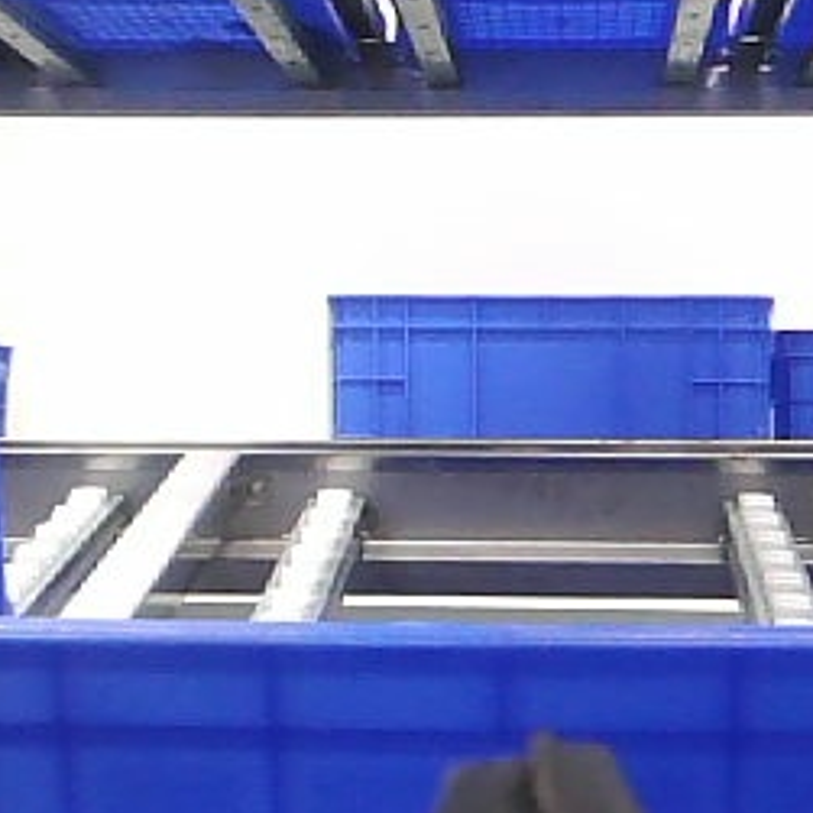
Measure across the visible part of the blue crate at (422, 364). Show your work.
Real size ≈ 36.5 cm
Opposite edges: (335, 366), (769, 366)
Apparent size = 769 - 335 = 434 px
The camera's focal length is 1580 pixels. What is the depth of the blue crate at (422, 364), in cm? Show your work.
Distance = focal length * real size / apparent size = 1580 * 36.5 / 434 = 132.9 cm
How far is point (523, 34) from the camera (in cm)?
169.9
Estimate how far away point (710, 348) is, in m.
1.33
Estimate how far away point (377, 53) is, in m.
1.76
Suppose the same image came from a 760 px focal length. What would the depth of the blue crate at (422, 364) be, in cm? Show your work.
Distance = focal length * real size / apparent size = 760 * 36.5 / 434 = 63.9 cm
